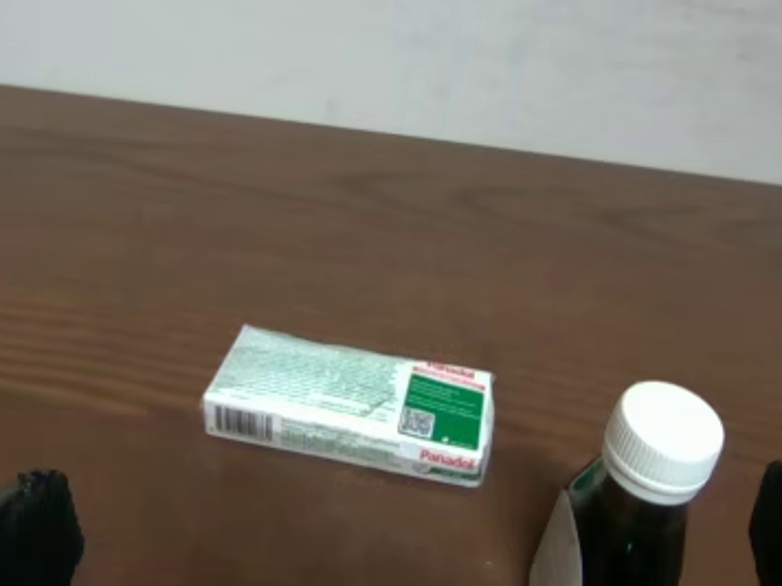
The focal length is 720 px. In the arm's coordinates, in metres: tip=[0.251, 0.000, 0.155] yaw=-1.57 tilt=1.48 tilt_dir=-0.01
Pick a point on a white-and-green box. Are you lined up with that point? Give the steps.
White-and-green box: at (350, 402)
Spot straight below the gripper: below the image
Error right in the image ≈ -0.002 m
Error up in the image ≈ 0.162 m
Image right, in the arm's axes = (cos(yaw), sin(yaw)) = (cos(-1.57), sin(-1.57)) = (0.001, -1.000)
Image up, in the arm's axes = (-sin(yaw), cos(yaw)) = (1.000, 0.001)
Move = error right * image right + error up * image up = -0.002 * (0.001, -1.000) + 0.162 * (1.000, 0.001) = (0.162, 0.002) m
New position = tip + move = (0.251, 0.000) + (0.162, 0.002) = (0.413, 0.002) m
Distance to move = sqrt(0.162^2 + 0.002^2) = 0.162 m
Lined up (within 0.02 m)? 0.162 >= 0.02, so no
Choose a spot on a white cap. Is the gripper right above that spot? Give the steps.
White cap: at (664, 440)
Spot straight below the gripper: below the image
Error right in the image ≈ 0.081 m
Error up in the image ≈ 0.075 m
Image right, in the arm's axes = (cos(yaw), sin(yaw)) = (cos(-1.57), sin(-1.57)) = (0.001, -1.000)
Image up, in the arm's axes = (-sin(yaw), cos(yaw)) = (1.000, 0.001)
Move = error right * image right + error up * image up = 0.081 * (0.001, -1.000) + 0.075 * (1.000, 0.001) = (0.075, -0.081) m
New position = tip + move = (0.251, 0.000) + (0.075, -0.081) = (0.326, -0.081) m
Distance to move = sqrt(0.075^2 + (-0.081)^2) = 0.110 m
Lined up (within 0.02 m)? 0.110 >= 0.02, so no
